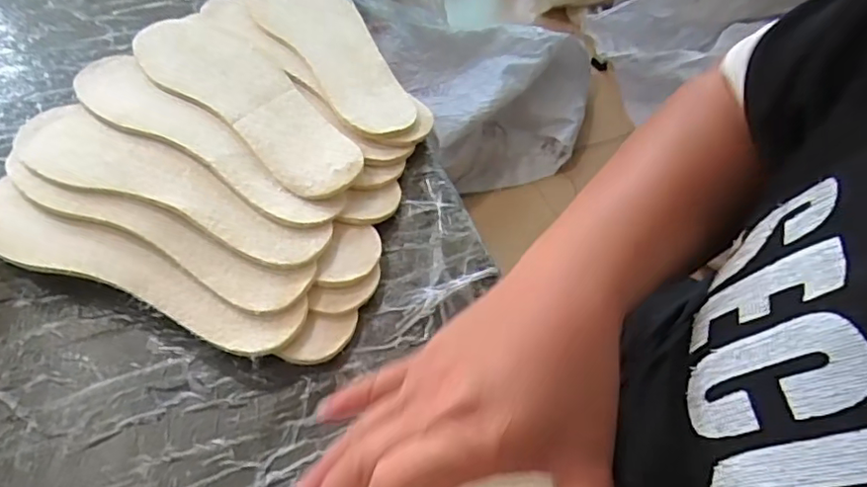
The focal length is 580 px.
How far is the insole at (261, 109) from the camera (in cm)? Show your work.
Edges: (153, 23), (351, 183)
Real span ≈ 21.1 cm
Span in the image = √((351 − 153)² + (183 − 23)²) = 255 px
Depth = focal length × real span / span in the image = 580 × 21.1 / 255 = 48.0 cm
